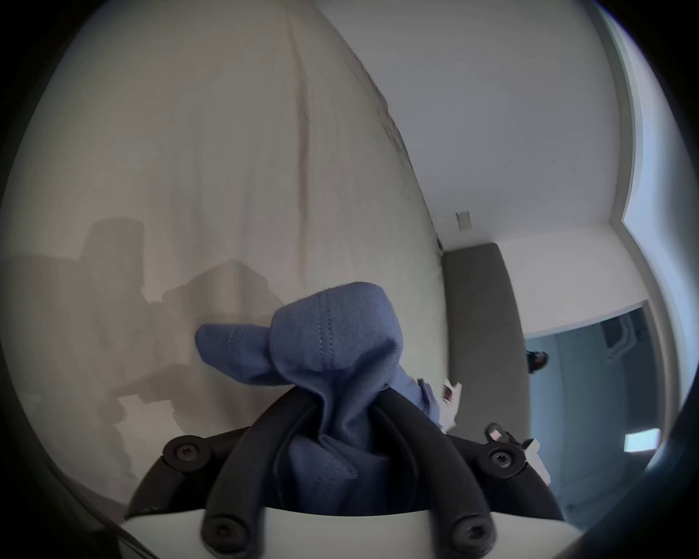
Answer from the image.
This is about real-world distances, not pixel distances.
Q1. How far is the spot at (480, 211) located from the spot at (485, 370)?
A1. approx. 1113 millimeters

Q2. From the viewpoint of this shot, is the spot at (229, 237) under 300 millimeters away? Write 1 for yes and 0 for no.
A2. 1

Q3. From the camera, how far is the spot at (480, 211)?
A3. approx. 1301 millimeters

